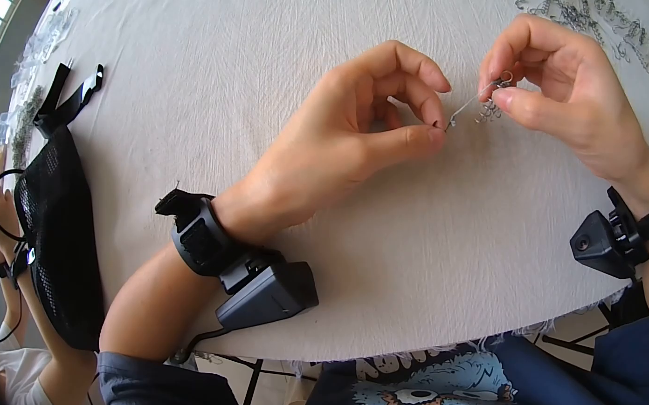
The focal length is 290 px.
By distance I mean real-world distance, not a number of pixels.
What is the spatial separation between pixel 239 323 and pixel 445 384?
0.252 m

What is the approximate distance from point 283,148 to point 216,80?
0.133 metres

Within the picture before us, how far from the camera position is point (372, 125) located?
0.183m

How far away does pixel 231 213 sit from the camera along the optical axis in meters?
0.144

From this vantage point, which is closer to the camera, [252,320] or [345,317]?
[252,320]

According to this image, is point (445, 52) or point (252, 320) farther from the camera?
point (445, 52)

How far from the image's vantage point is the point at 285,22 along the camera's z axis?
0.208 m

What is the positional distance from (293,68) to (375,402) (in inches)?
11.72

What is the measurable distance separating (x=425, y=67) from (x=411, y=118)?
4.3cm

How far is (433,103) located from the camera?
5.79 inches

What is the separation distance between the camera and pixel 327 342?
0.188m

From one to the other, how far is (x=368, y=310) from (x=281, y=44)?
212 mm

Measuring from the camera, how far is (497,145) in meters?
0.170

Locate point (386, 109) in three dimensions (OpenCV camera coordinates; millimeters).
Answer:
(39, -60, 175)

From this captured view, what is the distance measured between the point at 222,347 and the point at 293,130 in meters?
0.184

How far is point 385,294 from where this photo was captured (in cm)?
18.2

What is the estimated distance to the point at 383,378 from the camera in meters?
0.312

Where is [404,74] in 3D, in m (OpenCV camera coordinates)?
(0.044, -0.075, 0.151)

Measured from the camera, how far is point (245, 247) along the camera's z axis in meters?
0.162

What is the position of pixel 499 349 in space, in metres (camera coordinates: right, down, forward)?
(0.185, 0.172, 0.246)
